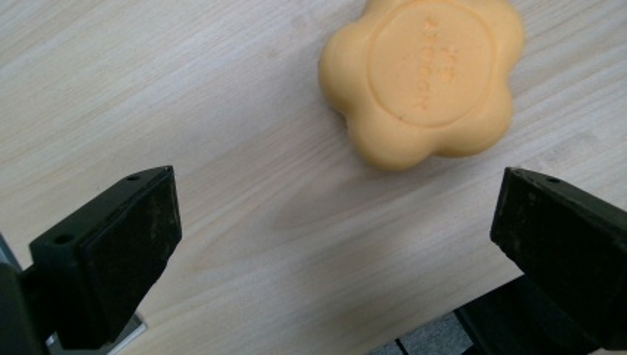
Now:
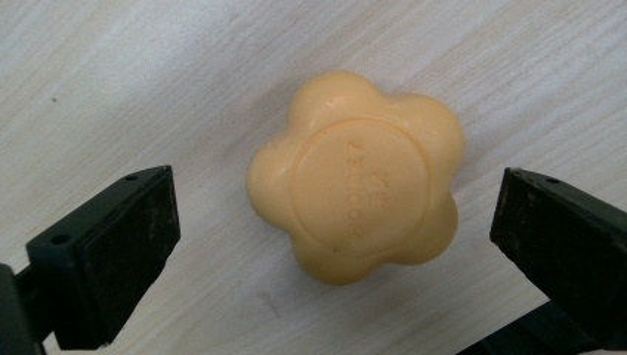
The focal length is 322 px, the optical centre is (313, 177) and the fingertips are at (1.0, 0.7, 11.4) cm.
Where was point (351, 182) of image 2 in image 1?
[423, 55]
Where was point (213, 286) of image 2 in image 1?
[253, 191]
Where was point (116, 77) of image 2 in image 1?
out of view
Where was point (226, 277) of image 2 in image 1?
[268, 183]
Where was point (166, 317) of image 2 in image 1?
[198, 220]
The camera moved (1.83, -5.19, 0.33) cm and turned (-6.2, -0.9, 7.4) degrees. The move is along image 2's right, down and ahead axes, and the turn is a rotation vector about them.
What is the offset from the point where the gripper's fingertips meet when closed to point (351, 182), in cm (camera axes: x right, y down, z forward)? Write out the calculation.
Match in image 1: (423, 55)
Lens distortion: small
Corrected for the turn = (423, 55) rotated by (6.2, 0.9, -7.4) degrees = (415, -2)
Shift in y = -2 − 182 = -184 px
Pixels from centre = -2 − 177 = -179 px
Depth = (focal length × move down − pixels from centre × move ahead) / shift = (322 × (-5.19) − (-179) × 0.33) / (-184) = (-1671.18 − (-59.07)) / (-184) = -1612.11 / (-184) = 8.8 cm
Right of the camera = (x − centre x) × depth / focal length = (351 − 313) × 8.8 / 322 = 1.0 cm
Down from the camera = (y − centre y) × depth / focal length = (182 − 177) × 8.8 / 322 = 0.1 cm
Offset = (right, down, depth) − fingertips = (1.0, 0.1, 8.8) − (1.0, 0.7, 11.4) = (0.0, -0.6, -2.6) cm
Would the fingertips close on that exact spot? maybe
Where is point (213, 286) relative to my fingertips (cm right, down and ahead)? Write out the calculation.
Match in image 1: (253, 191)
Lens distortion: small
Corrected for the turn = (253, 191) rotated by (6.2, 0.9, -7.4) degrees = (258, 163)
Shift in y = 163 − 286 = -123 px
Pixels from centre = 163 − 177 = -14 px
Depth = (focal length × move down − pixels from centre × move ahead) / shift = (322 × (-5.19) − (-14) × 0.33) / (-123) = (-1671.18 − (-4.62)) / (-123) = -1666.56 / (-123) = 13.5 cm
Right of the camera = (x − centre x) × depth / focal length = (213 − 313) × 13.5 / 322 = -4.2 cm
Down from the camera = (y − centre y) × depth / focal length = (286 − 177) × 13.5 / 322 = 4.6 cm
Offset = (right, down, depth) − fingertips = (-4.2, 4.6, 13.5) − (1.0, 0.7, 11.4) = (-5.2, 3.9, 2.1) cm
Would the fingertips close on that exact spot? no
